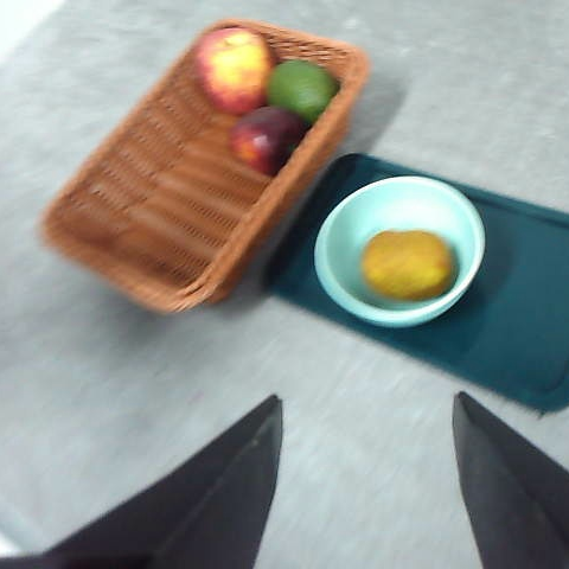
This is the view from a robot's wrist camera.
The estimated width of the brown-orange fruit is seven centimetres.
